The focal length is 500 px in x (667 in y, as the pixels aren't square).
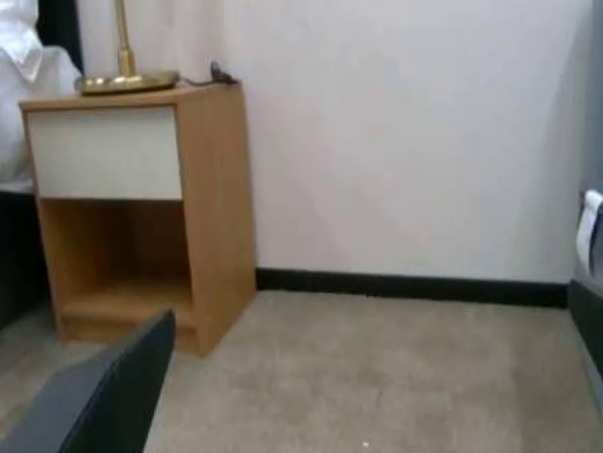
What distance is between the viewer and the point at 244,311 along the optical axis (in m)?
1.290

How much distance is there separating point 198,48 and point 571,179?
0.953 meters

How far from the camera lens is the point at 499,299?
1199 millimetres

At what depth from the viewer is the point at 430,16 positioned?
3.694ft

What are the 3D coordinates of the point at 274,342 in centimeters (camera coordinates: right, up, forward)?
(-6.0, -20.0, 113.7)

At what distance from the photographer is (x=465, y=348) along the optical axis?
1050mm

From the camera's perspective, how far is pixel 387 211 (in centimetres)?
124.7

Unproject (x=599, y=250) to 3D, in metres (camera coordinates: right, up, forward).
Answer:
(0.445, -0.026, 0.706)

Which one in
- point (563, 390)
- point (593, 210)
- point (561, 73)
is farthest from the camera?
point (561, 73)

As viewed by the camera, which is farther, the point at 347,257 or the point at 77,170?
the point at 347,257

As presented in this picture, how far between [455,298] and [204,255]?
2.050 feet

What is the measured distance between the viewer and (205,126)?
110.5 cm

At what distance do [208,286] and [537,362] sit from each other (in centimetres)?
71.7

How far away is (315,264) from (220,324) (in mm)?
294

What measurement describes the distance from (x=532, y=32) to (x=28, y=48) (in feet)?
3.863

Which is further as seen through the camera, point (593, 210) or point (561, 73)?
point (561, 73)

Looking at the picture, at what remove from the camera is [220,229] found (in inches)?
46.37

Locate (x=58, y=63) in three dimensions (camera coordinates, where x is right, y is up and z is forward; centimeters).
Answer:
(-62.9, 31.6, 133.4)

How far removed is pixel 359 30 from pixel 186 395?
730 mm

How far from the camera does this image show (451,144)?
116.6 cm

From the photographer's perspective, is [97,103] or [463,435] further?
[97,103]

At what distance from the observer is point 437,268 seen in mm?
1235

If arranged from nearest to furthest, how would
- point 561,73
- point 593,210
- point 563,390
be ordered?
point 593,210
point 563,390
point 561,73
